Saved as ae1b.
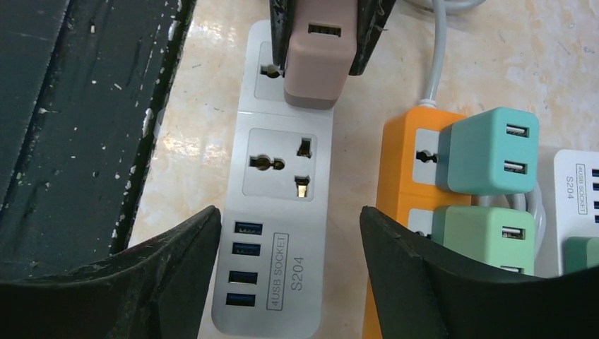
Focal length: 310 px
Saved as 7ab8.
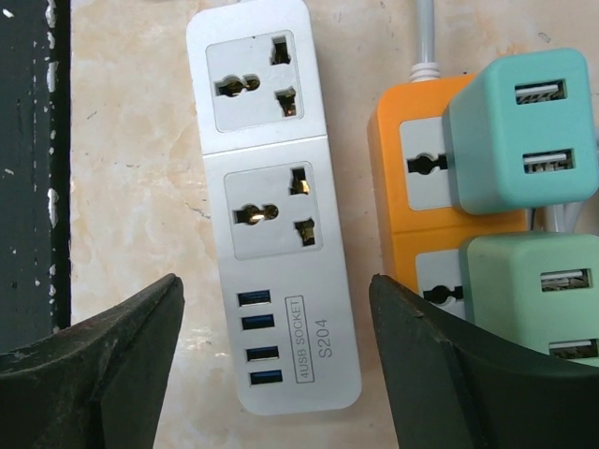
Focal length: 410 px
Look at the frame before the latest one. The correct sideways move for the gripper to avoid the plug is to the left.
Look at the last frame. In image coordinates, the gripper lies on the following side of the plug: left.
